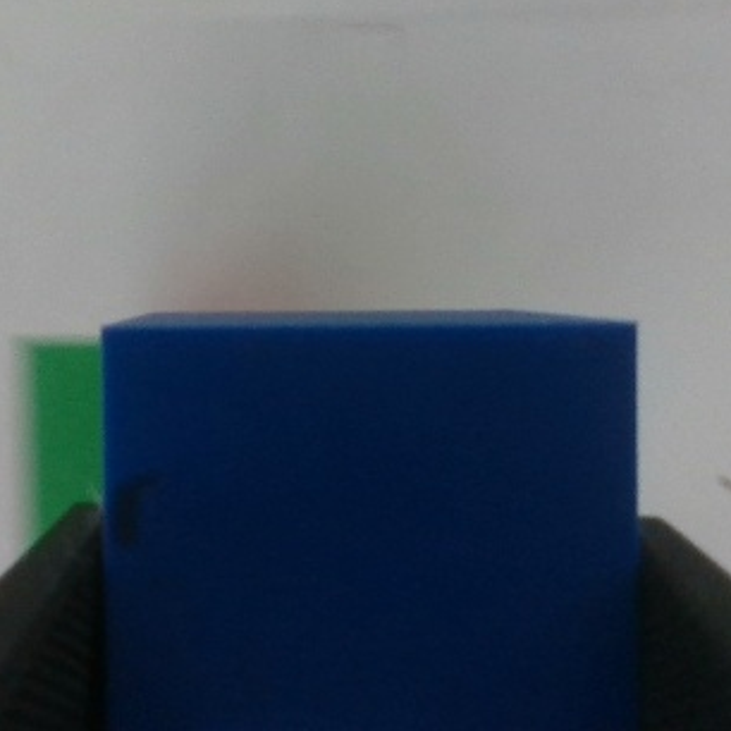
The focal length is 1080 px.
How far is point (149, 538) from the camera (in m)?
0.102
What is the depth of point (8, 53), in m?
0.318
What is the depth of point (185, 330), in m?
0.103
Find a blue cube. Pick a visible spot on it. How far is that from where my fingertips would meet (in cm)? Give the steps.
Where the fingertips would meet: at (351, 597), depth: about 11.9 cm
Blue cube: at (373, 541), depth: about 10.2 cm
Forward = object depth - fingertip depth = 10.2 - 11.9 = -1.7 cm
Right of the fingertips: about 0.1 cm
Down from the fingertips: about -1.0 cm
Total distance = sqrt(forward^2 + right^2 + down^2) = sqrt((-1.7)^2 + 0.1^2 + (-1.0)^2) = 2.0 cm
